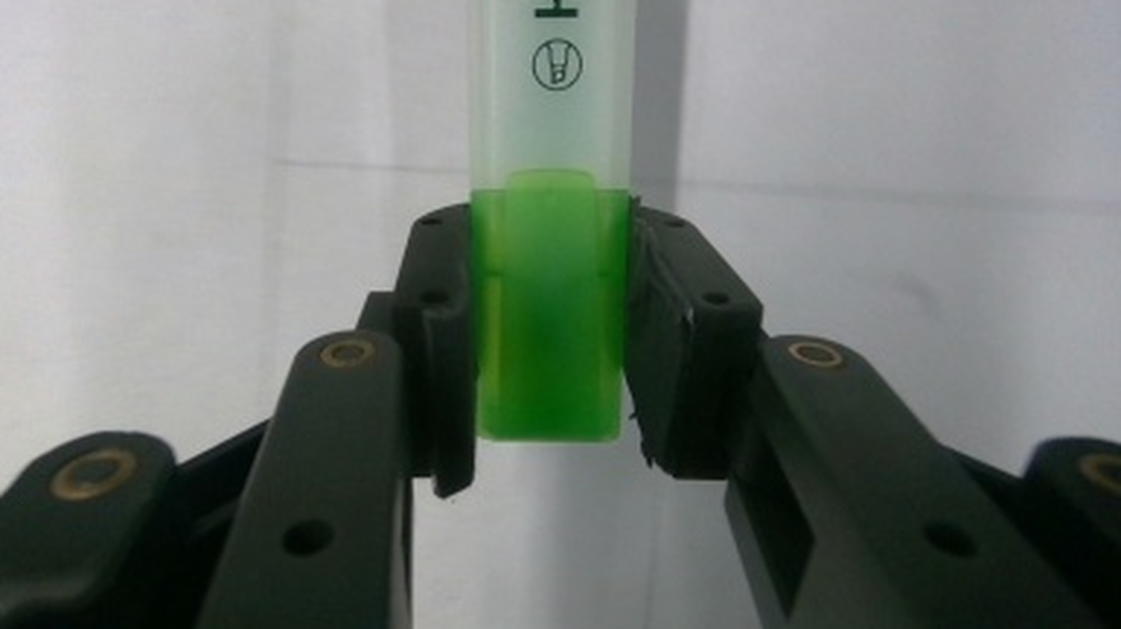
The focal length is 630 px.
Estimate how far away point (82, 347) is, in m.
0.161
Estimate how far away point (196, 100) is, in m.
0.149
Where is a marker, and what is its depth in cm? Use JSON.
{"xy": [551, 16], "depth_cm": 9.1}
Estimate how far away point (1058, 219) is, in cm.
12.2
